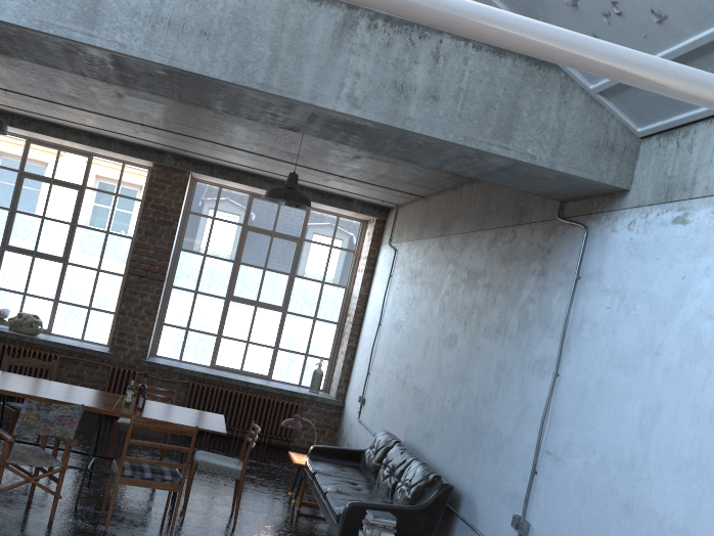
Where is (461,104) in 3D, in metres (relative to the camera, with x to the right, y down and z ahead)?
(0.66, -1.02, 5.69)

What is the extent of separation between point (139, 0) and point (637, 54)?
3.67 metres

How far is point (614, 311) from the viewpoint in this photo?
18.7 ft

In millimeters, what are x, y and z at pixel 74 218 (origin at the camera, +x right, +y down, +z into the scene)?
(-4347, -761, 14091)

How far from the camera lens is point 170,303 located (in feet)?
47.0

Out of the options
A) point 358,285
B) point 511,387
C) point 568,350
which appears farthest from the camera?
point 358,285

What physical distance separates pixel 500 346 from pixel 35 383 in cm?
445

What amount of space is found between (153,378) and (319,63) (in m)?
8.94

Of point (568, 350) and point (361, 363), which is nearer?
point (568, 350)

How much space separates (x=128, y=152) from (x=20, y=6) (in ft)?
27.1

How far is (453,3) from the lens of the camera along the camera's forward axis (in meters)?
2.38

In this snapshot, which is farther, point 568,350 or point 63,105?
point 63,105

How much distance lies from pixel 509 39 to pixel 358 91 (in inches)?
127

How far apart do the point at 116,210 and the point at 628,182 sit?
32.8 ft

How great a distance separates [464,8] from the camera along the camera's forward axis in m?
2.38

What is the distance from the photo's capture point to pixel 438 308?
9.86 metres

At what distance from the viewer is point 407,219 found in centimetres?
1253

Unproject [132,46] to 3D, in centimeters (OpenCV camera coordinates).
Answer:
(-131, -129, 536)

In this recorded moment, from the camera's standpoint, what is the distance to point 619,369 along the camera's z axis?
5.45m

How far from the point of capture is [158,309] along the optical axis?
13.5m

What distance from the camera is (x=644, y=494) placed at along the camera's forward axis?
4827 millimetres

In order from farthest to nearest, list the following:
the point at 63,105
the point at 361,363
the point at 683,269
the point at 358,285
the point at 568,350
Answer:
the point at 358,285
the point at 361,363
the point at 63,105
the point at 568,350
the point at 683,269

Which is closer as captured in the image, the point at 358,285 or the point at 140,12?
the point at 140,12
